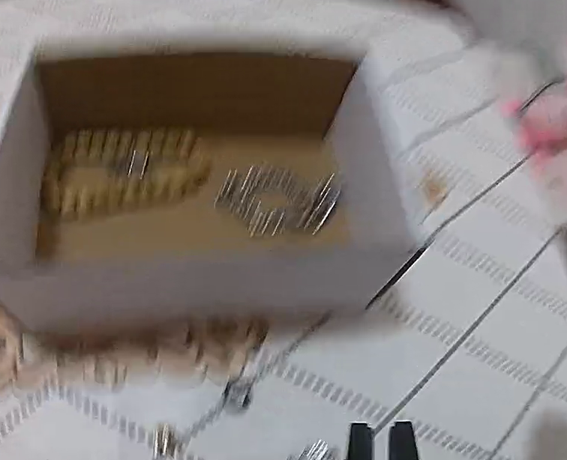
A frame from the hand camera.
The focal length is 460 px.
[INFO] the spot at pixel 227,410 depth estimate (inches): 7.6
[INFO] foreground pick, the spot at pixel 372,52 vs the spot at pixel 289,203: spot at pixel 289,203
[INFO] the spot at pixel 268,241 depth (inches): 9.4
